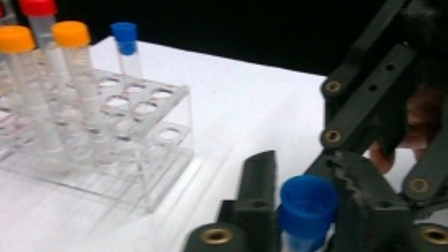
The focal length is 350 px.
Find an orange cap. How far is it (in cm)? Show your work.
Position in the image: (12, 36)
Edge pixels: (12, 26), (12, 52)
Size in pixels = 52 - 26 = 26 px
True size: about 1.7 cm
Depth = focal length * true size / size in pixels = 350 * 1.7 / 26 = 22.9 cm
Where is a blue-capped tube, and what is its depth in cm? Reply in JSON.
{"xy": [308, 205], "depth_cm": 10.0}
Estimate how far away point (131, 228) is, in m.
0.260
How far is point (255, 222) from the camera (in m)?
0.075
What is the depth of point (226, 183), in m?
0.307
